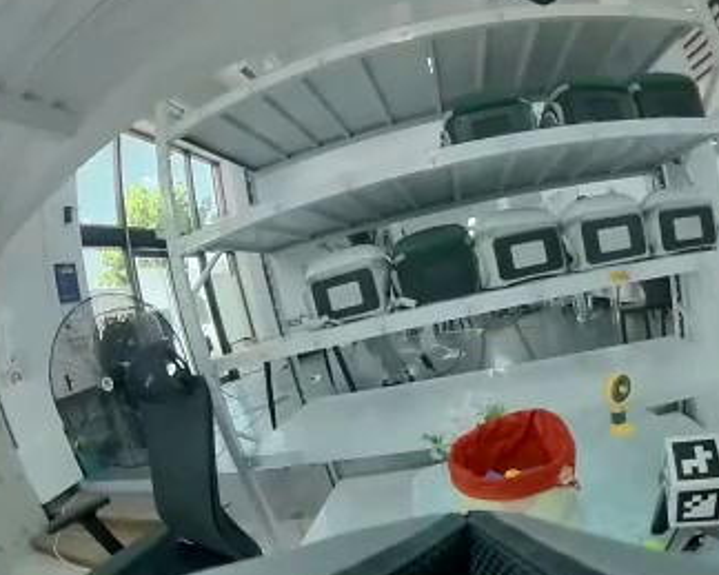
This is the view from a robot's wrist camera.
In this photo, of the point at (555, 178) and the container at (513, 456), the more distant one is the point at (555, 178).
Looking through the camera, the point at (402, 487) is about 140.8 cm away.
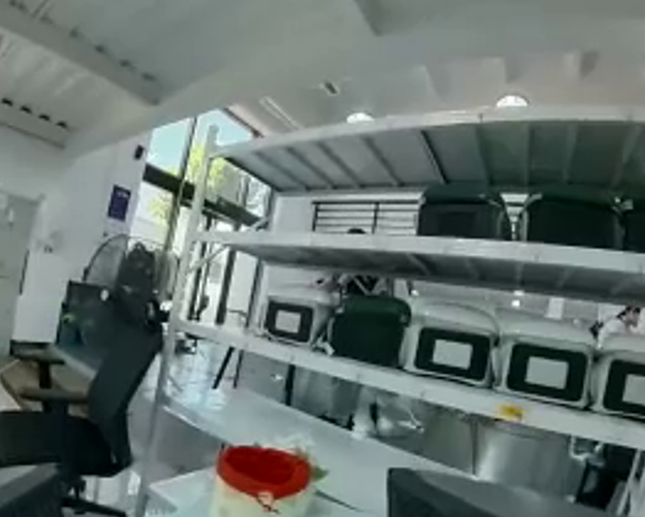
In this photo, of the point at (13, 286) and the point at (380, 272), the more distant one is the point at (13, 286).
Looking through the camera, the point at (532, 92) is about 452.9 cm away.
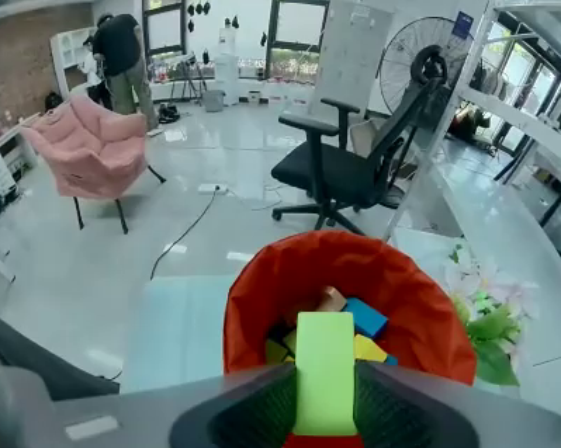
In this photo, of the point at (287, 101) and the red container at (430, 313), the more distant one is the point at (287, 101).
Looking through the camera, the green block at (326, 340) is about 9.8 cm away.
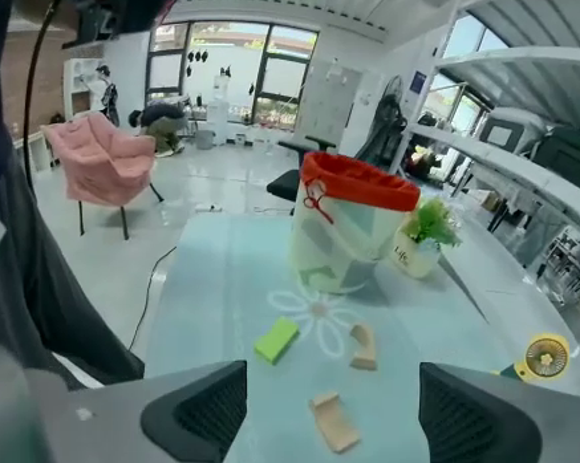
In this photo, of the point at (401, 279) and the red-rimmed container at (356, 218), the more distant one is the point at (401, 279).
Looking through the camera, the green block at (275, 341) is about 22.7 cm away.
